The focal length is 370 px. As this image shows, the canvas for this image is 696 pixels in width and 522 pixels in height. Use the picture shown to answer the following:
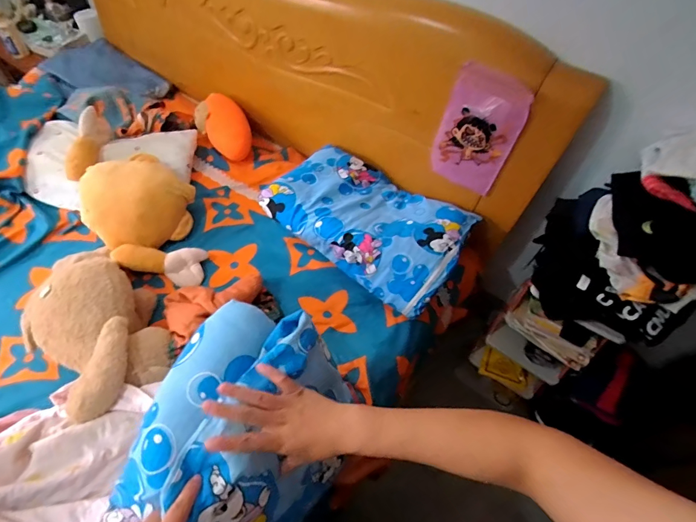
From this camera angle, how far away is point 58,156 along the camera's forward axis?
1161 millimetres

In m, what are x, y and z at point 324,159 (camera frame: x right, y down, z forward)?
(-0.074, -0.314, 1.148)

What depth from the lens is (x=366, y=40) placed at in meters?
1.010

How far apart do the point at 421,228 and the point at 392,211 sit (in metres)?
0.135

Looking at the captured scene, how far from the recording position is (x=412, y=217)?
108.9 centimetres

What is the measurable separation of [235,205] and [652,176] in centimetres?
110.2

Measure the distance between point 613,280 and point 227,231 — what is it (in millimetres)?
1046

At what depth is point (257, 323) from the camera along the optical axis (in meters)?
0.510

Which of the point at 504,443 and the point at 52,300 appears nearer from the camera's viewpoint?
the point at 504,443

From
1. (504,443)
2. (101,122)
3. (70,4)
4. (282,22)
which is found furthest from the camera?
(70,4)

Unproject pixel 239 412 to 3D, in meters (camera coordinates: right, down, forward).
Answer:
(-0.123, 0.172, 0.422)

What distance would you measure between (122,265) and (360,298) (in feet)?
2.121

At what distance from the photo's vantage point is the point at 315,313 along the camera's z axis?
3.297 feet

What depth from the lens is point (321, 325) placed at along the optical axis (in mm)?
1003

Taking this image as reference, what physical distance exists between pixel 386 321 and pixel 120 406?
0.634 meters

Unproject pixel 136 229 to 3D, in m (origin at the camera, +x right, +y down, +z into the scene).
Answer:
(-0.590, -0.088, 1.037)

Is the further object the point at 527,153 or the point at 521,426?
the point at 527,153

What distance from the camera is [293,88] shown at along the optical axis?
3.982 feet

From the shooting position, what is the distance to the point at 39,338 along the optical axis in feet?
2.680

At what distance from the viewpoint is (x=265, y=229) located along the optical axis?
3.807ft

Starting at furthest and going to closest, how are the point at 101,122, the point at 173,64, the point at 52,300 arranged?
the point at 173,64
the point at 101,122
the point at 52,300

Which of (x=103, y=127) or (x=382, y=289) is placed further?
(x=103, y=127)

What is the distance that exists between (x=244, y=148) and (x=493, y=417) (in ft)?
3.968
